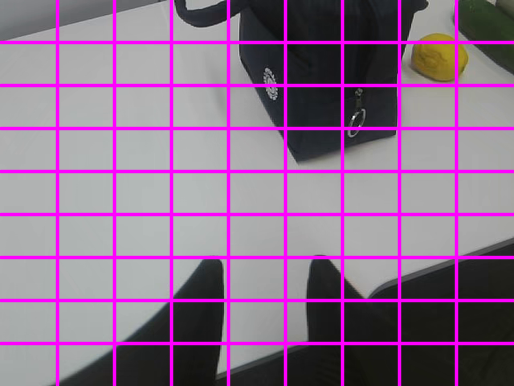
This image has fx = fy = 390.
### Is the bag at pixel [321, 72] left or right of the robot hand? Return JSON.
{"value": "right"}

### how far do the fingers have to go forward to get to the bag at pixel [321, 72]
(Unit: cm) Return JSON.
{"value_cm": 27.1}

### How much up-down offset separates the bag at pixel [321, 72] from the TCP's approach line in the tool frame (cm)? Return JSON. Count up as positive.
{"up_cm": 3.4}

